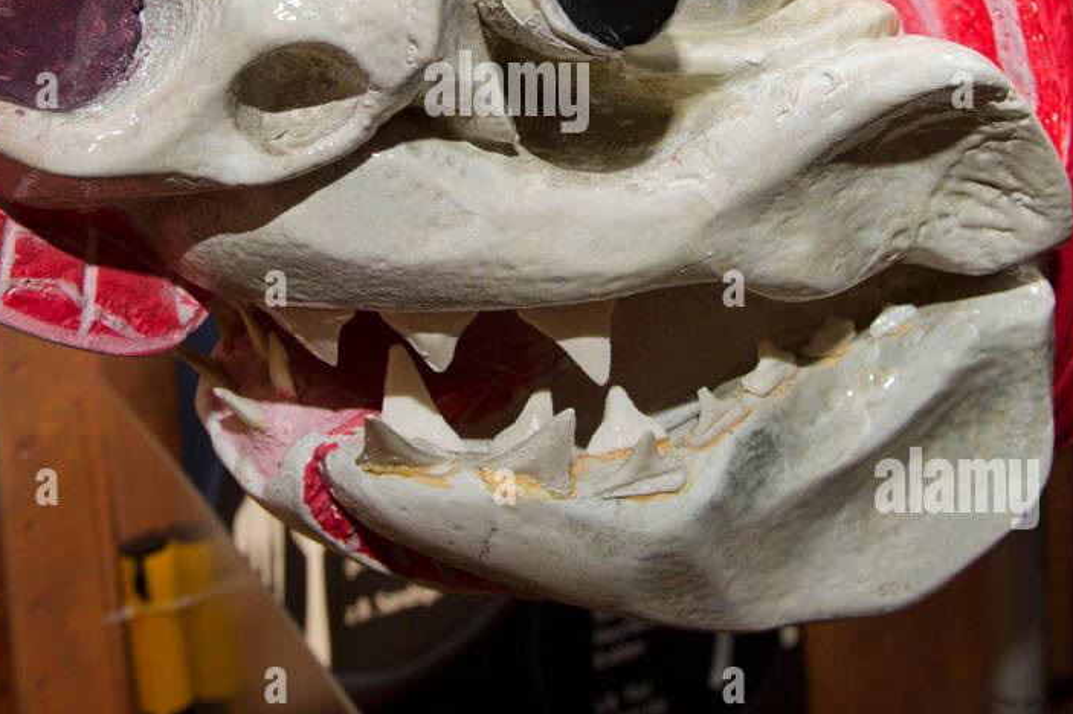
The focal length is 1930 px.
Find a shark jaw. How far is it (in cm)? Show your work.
Location: (646, 443)
Opposite edges: (217, 449), (1050, 437)
Span in the image = √((1050 - 217)² + (449 - 437)²) = 833 px
Real span ≈ 39.2 cm
Depth = focal length · real span / span in the image = 1930 · 39.2 / 833 = 90.8 cm
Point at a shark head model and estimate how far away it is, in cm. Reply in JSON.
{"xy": [541, 95], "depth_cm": 81.0}
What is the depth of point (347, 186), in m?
0.800
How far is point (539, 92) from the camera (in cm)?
80.9
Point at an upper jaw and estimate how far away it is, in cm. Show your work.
Location: (667, 212)
Opposite edges: (168, 252), (1049, 150)
Span in the image = √((1049 - 168)² + (252 - 150)²) = 887 px
Real span ≈ 37.5 cm
Depth = focal length · real span / span in the image = 1930 · 37.5 / 887 = 81.6 cm
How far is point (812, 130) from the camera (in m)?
0.815
